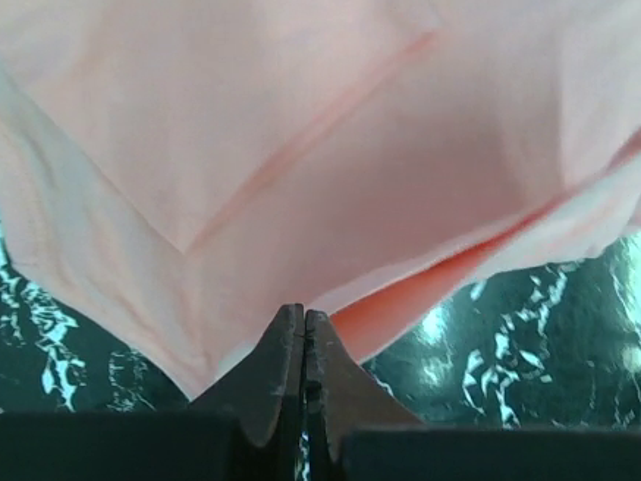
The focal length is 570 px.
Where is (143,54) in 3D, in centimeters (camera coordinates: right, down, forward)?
(-9.1, -9.5, 29.1)

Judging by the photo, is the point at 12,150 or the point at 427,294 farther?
the point at 12,150

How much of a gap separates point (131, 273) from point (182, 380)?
0.234 feet

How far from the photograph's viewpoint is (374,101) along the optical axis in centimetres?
29.7

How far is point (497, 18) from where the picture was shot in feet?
0.94

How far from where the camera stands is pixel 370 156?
0.30 meters

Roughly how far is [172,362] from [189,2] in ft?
0.65

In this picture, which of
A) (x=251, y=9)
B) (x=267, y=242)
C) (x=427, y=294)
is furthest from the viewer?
(x=267, y=242)

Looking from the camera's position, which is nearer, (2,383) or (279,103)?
(279,103)

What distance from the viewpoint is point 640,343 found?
331 mm

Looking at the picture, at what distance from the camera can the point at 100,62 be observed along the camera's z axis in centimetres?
29.2

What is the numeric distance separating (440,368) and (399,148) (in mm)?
131

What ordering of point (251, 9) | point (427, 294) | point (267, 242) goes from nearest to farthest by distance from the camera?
point (427, 294) < point (251, 9) < point (267, 242)

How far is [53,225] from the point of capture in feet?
1.02

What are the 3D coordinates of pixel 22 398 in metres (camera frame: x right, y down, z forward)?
(-0.181, 0.096, 0.342)

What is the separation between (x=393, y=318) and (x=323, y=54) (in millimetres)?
138

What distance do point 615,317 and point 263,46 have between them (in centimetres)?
24.7

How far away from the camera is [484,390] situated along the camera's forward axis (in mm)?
338

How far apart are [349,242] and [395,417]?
236 mm

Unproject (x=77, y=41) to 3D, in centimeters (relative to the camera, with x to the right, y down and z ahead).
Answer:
(-12.4, -10.1, 28.9)

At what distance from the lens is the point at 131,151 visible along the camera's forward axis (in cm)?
30.2

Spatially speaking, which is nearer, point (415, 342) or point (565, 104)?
point (565, 104)

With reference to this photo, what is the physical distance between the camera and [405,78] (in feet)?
0.96
